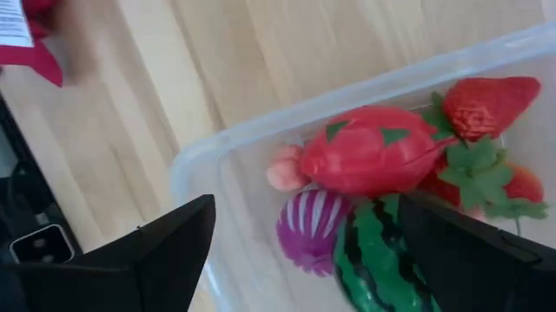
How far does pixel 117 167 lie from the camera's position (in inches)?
10.21

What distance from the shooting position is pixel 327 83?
17.7 centimetres

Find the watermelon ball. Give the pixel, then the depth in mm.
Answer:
[381,247], 114 mm

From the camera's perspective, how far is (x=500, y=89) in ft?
0.41

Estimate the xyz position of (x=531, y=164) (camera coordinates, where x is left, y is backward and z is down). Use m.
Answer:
(-0.138, -0.152, 0.004)

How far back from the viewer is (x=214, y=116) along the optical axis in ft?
0.69

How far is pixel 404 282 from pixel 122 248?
9.8cm

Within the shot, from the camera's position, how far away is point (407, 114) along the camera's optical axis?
0.450ft

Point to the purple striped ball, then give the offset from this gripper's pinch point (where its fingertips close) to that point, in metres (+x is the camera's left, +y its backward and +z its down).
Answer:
(310, 227), offset (-0.007, -0.045, 0.020)

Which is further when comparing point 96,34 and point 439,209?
point 96,34

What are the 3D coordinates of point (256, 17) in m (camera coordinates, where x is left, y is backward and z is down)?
(0.014, -0.181, -0.091)

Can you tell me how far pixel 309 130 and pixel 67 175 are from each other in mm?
261

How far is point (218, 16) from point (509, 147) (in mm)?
195

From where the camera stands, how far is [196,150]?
0.22m

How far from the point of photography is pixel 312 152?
0.15 m

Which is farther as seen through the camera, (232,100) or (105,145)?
(105,145)

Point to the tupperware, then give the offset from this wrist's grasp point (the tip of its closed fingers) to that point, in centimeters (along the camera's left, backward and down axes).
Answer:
(260, 126), offset (2.4, -9.1, -4.1)

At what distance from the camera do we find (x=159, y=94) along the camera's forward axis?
0.22 metres

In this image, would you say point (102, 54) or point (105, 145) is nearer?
point (102, 54)

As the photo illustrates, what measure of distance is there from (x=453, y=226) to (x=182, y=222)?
0.07 metres

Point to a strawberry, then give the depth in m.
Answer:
[482, 103], 0.126 m
